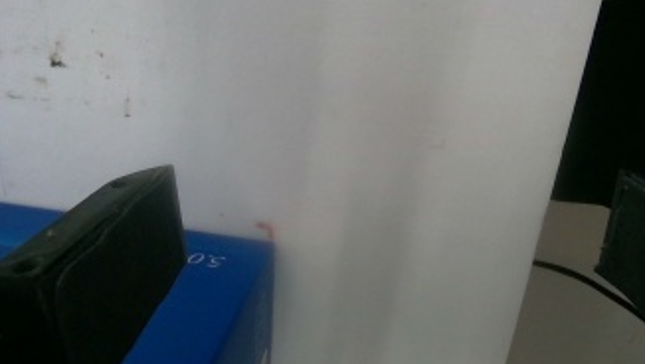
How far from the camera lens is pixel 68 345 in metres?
0.063

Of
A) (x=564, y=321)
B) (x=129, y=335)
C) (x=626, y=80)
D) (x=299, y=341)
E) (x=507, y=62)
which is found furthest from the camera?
(x=564, y=321)

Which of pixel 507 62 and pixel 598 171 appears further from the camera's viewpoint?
pixel 598 171

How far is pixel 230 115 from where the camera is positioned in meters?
0.220

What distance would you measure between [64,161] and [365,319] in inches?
7.42

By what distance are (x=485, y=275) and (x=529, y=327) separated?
907mm

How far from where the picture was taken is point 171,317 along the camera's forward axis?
0.577ft

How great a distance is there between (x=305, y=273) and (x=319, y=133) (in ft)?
0.267

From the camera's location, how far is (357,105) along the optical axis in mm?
210

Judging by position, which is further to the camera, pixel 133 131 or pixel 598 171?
pixel 598 171

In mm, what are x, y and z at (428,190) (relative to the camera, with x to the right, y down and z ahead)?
(55, 5, 220)

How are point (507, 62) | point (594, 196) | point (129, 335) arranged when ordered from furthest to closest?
point (594, 196), point (507, 62), point (129, 335)

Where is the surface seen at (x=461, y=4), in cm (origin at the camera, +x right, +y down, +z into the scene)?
(6.3, -8.0, 18.8)

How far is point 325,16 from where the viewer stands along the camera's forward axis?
19.8 centimetres

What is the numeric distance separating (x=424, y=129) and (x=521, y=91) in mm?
49

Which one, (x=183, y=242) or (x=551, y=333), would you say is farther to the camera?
(x=551, y=333)

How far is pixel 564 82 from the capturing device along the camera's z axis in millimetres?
193

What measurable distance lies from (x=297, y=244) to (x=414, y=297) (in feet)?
0.237

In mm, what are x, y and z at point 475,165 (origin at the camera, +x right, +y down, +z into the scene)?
(77, -8, 212)

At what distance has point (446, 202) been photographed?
0.220 metres

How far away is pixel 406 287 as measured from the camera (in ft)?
0.786

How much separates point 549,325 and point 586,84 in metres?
0.852

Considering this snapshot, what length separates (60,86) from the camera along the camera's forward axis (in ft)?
0.744
